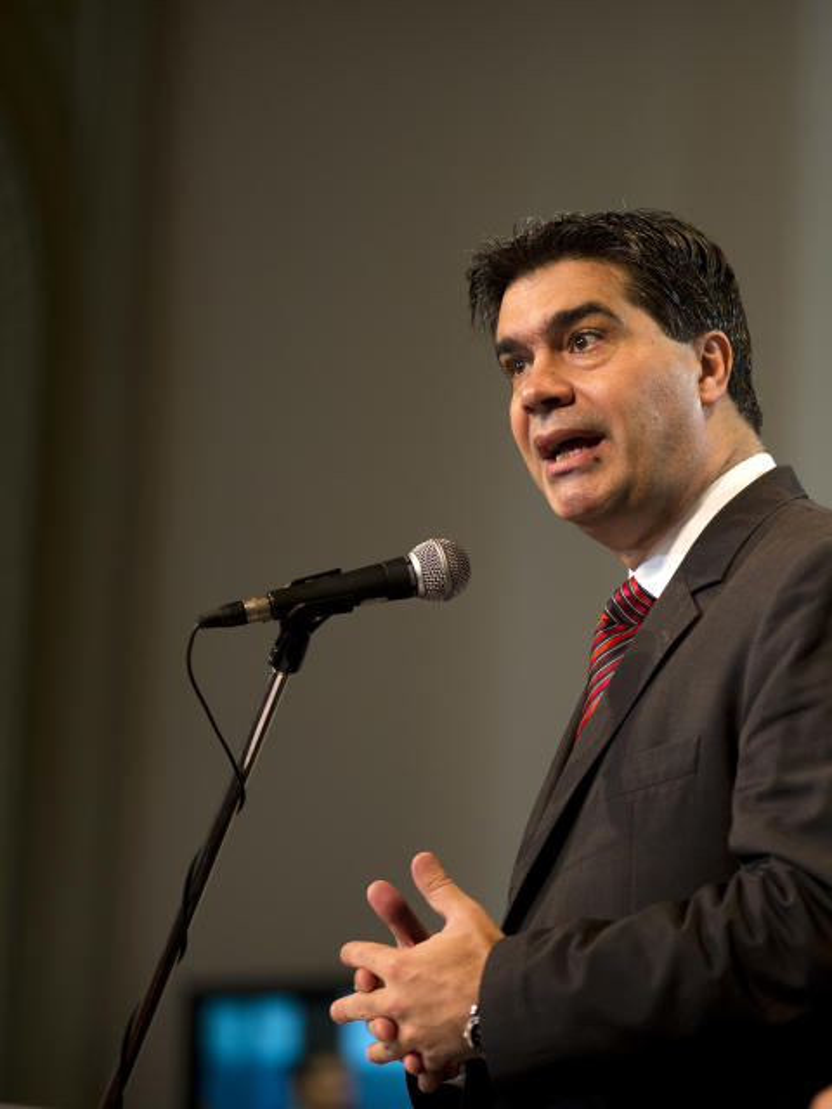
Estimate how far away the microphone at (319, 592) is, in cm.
440.1
